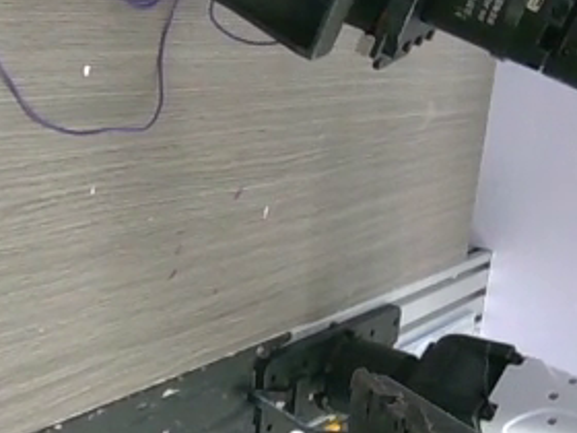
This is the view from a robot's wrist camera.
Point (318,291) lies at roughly 62.8 centimeters from the camera.
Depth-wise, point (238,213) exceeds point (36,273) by 13.0 centimeters.
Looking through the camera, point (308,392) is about 62.3 centimeters away.
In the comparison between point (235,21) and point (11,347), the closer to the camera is point (11,347).
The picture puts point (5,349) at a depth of 38.8 centimeters.
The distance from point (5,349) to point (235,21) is 23.4 centimeters.
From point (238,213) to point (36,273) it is 16.3 centimeters.
